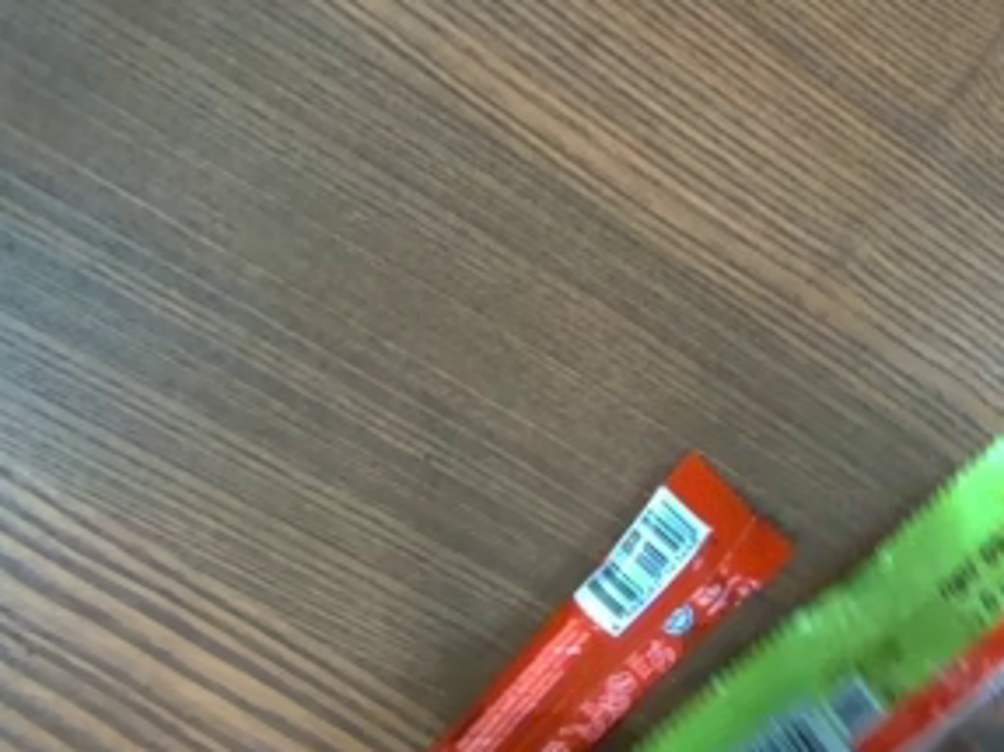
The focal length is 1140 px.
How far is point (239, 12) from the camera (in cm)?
23.7
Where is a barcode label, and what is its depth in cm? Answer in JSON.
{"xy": [659, 543], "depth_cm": 25.8}
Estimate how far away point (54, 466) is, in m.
0.25
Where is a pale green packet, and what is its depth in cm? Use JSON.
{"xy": [862, 680], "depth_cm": 27.4}
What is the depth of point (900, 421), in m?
0.27
